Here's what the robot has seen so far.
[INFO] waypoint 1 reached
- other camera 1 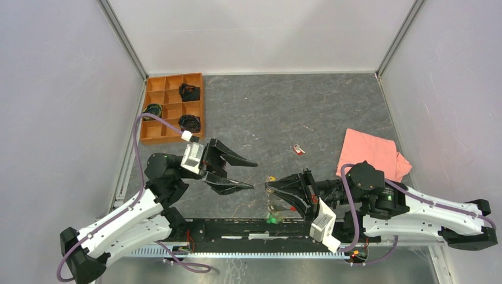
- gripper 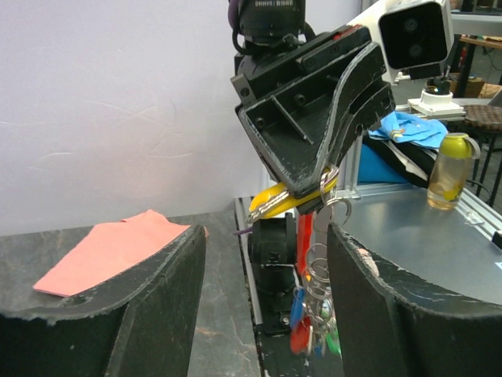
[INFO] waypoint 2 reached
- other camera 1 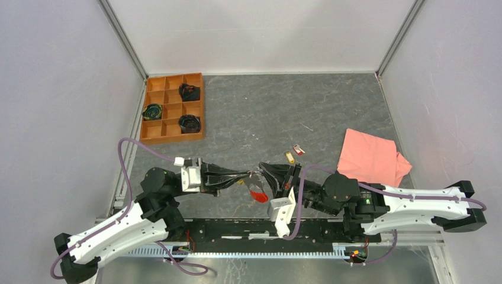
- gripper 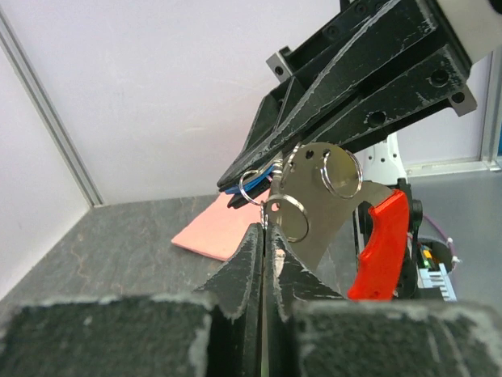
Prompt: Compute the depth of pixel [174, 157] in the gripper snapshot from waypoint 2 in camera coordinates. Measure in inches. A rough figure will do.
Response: Measured from the camera, pixel [174, 157] in the gripper snapshot from waypoint 2 is 36 inches away.

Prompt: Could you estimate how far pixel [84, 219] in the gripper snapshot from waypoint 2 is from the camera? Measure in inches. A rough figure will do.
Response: Along the camera's viewing axis, pixel [84, 219] in the gripper snapshot from waypoint 2 is 37 inches out.

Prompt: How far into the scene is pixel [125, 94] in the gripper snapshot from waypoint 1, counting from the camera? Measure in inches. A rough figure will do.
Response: The z-distance from the camera to pixel [125, 94] in the gripper snapshot from waypoint 1 is 28 inches.

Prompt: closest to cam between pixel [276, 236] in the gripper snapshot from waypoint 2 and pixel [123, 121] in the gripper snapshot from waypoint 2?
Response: When pixel [276, 236] in the gripper snapshot from waypoint 2 and pixel [123, 121] in the gripper snapshot from waypoint 2 are compared by distance to the camera, the closer is pixel [276, 236] in the gripper snapshot from waypoint 2.

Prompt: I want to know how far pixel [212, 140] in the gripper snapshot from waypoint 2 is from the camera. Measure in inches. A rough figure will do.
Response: Looking through the camera, pixel [212, 140] in the gripper snapshot from waypoint 2 is about 34 inches away.

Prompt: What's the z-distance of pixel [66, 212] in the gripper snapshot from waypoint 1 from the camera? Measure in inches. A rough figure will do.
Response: From the lens, pixel [66, 212] in the gripper snapshot from waypoint 1 is about 33 inches away.

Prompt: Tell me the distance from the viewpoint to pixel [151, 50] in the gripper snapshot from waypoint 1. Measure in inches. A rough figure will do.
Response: The distance between the lens and pixel [151, 50] in the gripper snapshot from waypoint 1 is 27 inches.

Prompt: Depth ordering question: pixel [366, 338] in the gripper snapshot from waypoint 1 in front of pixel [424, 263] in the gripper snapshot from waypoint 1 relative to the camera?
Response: Yes

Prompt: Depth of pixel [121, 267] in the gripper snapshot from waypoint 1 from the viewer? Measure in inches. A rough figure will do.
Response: Along the camera's viewing axis, pixel [121, 267] in the gripper snapshot from waypoint 1 is 26 inches out.

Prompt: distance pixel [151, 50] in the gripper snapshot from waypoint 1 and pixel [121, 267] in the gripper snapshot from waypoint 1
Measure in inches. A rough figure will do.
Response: Measured in 3D, the distance from pixel [151, 50] in the gripper snapshot from waypoint 1 to pixel [121, 267] in the gripper snapshot from waypoint 1 is 16 inches.

